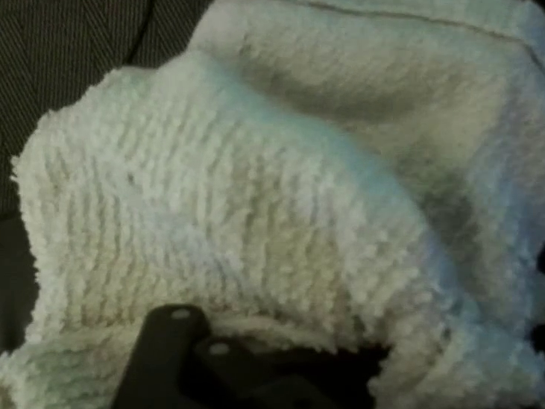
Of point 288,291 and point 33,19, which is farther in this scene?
point 33,19

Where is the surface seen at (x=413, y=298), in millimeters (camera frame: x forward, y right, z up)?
(107, 28, -19)

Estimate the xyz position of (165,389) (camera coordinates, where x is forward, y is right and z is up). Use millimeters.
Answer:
(96, -19, -33)

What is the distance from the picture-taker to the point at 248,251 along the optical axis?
0.118 meters

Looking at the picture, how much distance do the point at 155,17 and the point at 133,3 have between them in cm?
4.3

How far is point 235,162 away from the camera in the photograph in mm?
118

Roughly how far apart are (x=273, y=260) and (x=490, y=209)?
0.049 m

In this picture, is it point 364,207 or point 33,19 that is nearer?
point 364,207

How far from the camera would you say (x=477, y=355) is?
10.0 cm

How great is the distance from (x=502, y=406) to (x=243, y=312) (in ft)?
0.186

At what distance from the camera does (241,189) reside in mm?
118

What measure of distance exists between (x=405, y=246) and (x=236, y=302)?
4.1cm

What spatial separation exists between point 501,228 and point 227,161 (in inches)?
2.41

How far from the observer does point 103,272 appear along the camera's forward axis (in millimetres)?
131

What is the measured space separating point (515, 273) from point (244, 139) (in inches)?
2.58

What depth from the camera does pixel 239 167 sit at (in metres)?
0.118

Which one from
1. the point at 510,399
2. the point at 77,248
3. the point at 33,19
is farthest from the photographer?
the point at 33,19

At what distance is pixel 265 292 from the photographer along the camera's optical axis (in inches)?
4.68

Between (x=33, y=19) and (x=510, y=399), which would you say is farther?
(x=33, y=19)

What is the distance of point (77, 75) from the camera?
35.56 inches

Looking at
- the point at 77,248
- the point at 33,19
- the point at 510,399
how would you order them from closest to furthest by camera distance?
the point at 510,399 < the point at 77,248 < the point at 33,19

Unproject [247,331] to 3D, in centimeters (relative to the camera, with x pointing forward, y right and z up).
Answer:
(12.0, -0.5, -2.8)

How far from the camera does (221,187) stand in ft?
0.387
